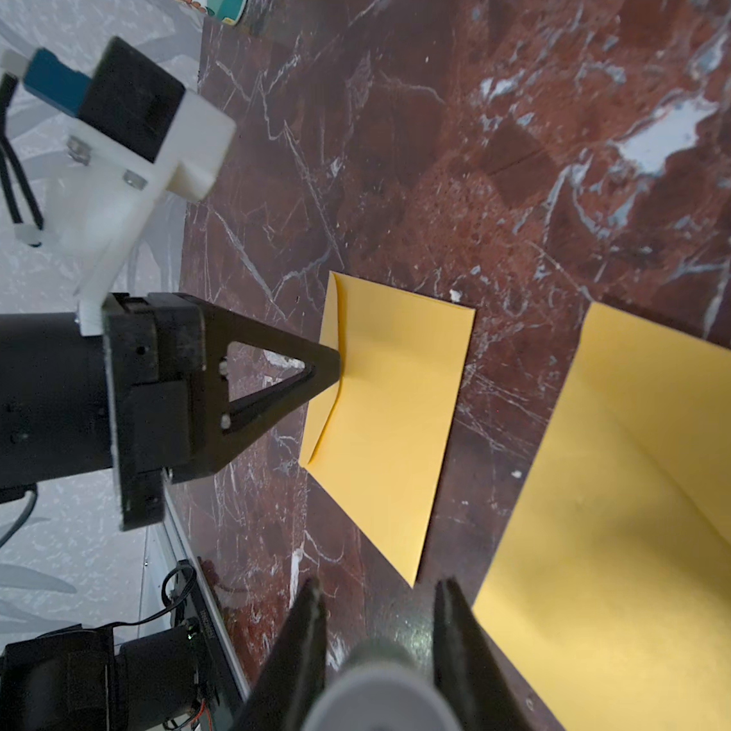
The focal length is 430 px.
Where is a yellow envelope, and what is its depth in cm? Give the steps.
Pixel: (380, 419)
Edge pixels: (352, 519), (403, 291)
Span in pixels = √((403 - 352)² + (519 - 291)²) = 234 px
Real span ≈ 10.9 cm
Distance from the camera = focal length · real span / span in pixels = 430 · 10.9 / 234 = 20.0 cm
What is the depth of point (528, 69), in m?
0.148
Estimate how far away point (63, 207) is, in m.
0.150
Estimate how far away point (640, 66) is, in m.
0.119
